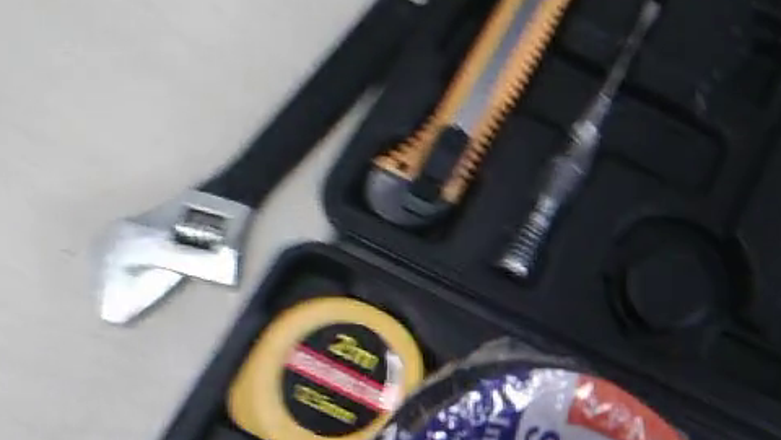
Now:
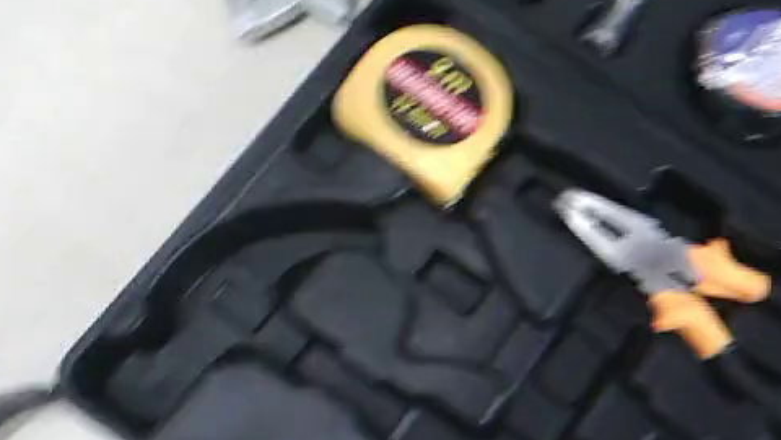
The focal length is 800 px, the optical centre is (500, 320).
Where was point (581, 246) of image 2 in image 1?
out of view
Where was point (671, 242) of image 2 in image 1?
out of view
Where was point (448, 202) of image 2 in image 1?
out of view
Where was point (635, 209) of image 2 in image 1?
out of view
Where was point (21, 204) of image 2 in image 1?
out of view
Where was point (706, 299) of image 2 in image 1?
out of view
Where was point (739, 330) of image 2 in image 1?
out of view
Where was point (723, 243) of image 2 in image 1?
out of view
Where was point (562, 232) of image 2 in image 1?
out of view
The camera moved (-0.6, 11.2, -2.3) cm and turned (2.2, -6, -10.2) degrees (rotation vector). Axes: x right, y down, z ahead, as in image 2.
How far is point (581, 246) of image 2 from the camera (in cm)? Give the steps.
Same point in image 1: out of view, so can't triangulate
Estimated depth: about 30.7 cm
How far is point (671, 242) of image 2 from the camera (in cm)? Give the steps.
Same point in image 1: out of view, so can't triangulate
Estimated depth: about 31.6 cm
